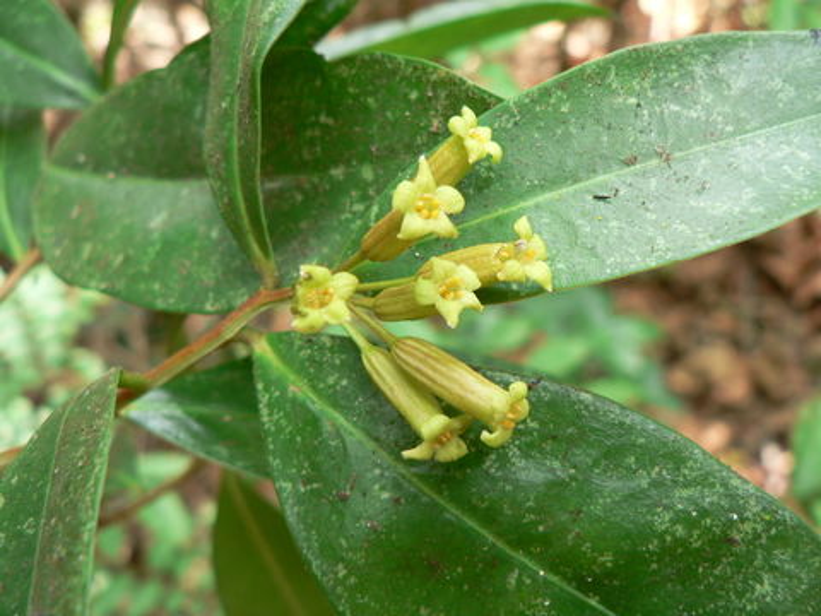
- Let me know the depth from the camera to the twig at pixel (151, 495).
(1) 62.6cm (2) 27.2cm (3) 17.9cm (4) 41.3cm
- 2
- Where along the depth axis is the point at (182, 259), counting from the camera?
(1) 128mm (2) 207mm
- 2
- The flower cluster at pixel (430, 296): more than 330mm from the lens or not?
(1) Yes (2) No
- 2
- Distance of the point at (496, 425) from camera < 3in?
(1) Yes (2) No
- 2
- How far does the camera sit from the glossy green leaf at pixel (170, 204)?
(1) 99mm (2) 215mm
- 2
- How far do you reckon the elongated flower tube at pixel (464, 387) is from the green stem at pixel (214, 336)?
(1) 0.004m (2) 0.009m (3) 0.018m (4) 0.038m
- 4
